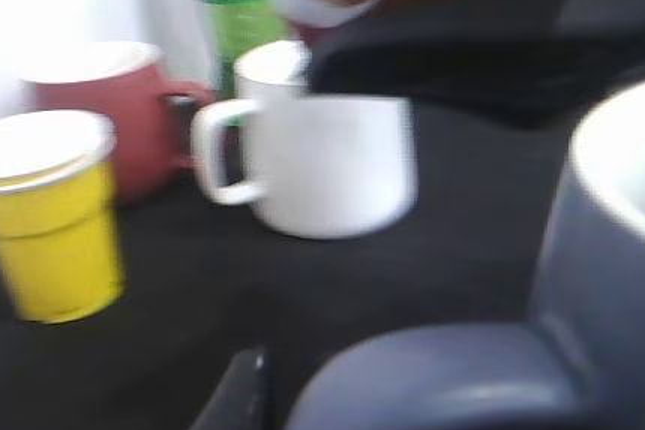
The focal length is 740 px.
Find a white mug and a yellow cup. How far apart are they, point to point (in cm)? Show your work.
White mug: at (321, 161), depth ≈ 35.6 cm
Yellow cup: at (53, 219), depth ≈ 32.0 cm
Difference across the image ≈ 12.2 cm
Depth difference = 35.6 - 32.0 = 3.6 cm
Straight-line distance = √(difference across the image² + depth difference²) = √(12.2² + 3.6²) = 12.7 cm
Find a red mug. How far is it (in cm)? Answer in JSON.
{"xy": [119, 116], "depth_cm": 42.1}
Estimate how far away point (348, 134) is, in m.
0.35
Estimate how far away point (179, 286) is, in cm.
35.5
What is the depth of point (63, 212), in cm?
32.1
